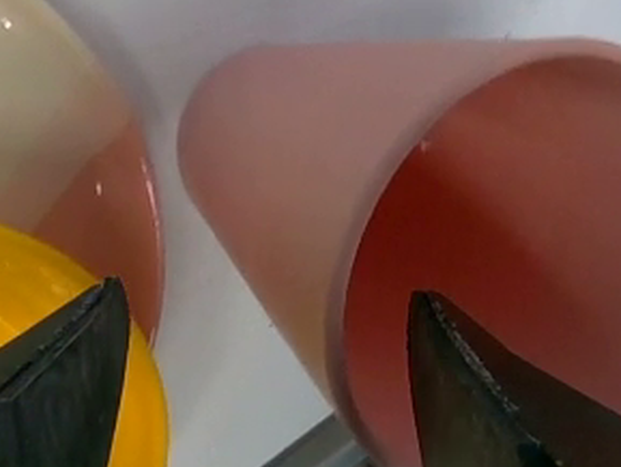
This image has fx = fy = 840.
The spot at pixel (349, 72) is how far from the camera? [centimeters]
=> Maybe 17.1 centimeters.
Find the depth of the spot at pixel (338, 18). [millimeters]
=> I'd say 259 millimeters.
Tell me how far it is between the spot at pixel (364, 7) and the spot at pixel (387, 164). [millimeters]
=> 146 millimeters
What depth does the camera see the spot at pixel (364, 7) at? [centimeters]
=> About 26.2 centimeters from the camera.
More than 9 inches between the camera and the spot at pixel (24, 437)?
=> No.
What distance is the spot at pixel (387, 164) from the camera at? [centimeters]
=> The depth is 13.0 centimeters.
